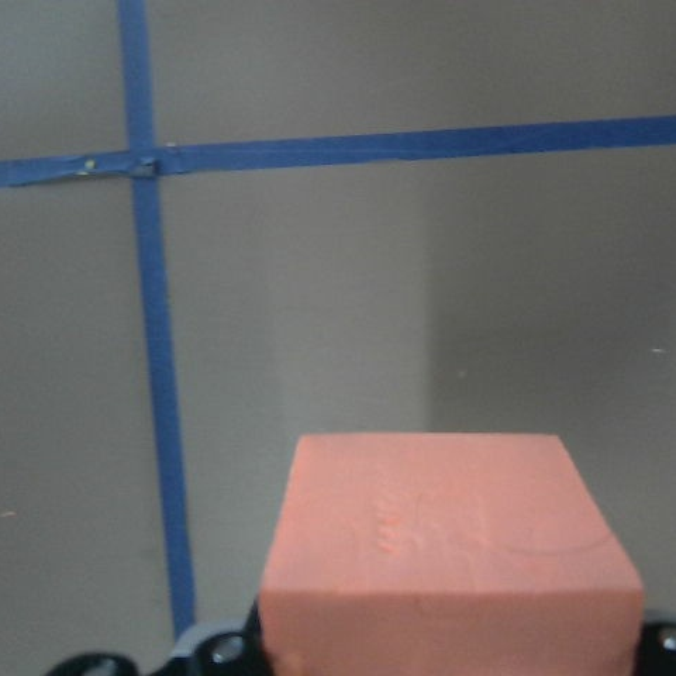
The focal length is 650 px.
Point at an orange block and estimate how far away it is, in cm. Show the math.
Location: (431, 555)
Edges: (269, 554), (626, 554)
Apparent size = 626 − 269 = 357 px
True size ≈ 6.1 cm
Depth = focal length × true size ÷ apparent size = 650 × 6.1 ÷ 357 = 11.1 cm
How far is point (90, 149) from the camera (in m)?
0.240
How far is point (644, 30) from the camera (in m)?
0.230
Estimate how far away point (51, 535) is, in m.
0.253
